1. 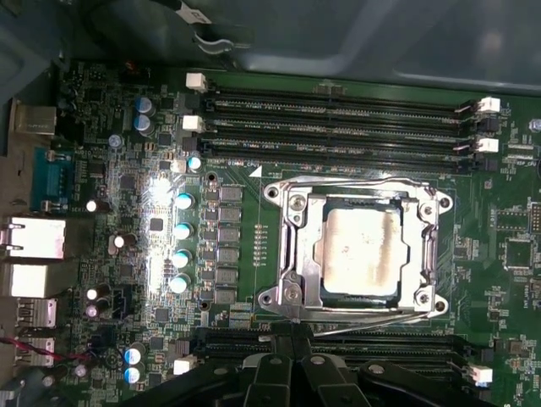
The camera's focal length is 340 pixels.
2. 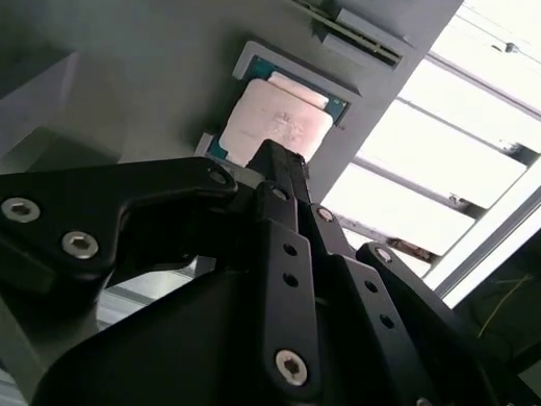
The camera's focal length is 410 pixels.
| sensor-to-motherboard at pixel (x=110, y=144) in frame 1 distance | 0.171 metres. |
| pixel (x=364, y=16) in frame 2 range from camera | 0.174 metres. |
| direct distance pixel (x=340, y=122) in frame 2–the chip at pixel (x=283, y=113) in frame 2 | 0.026 metres. |
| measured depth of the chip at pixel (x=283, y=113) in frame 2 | 0.185 metres. |
